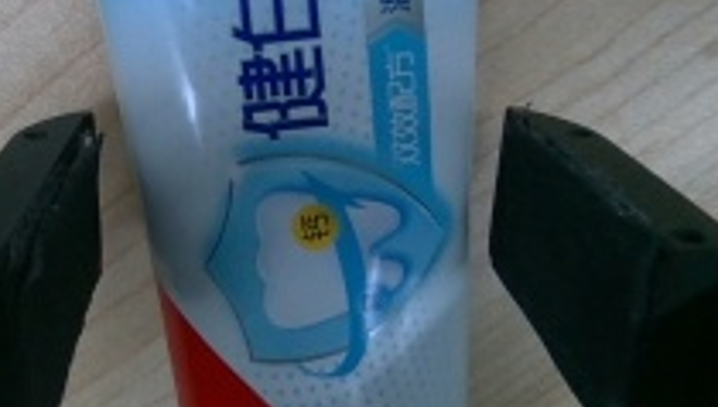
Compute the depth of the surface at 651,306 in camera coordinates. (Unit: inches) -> Around 3.0 in
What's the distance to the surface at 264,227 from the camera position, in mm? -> Around 92 mm
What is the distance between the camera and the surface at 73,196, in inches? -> Around 3.1 in
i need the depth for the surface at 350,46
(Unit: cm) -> Around 9.0 cm
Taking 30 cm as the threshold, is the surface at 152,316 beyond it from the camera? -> No
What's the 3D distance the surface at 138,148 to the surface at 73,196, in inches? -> Around 0.4 in
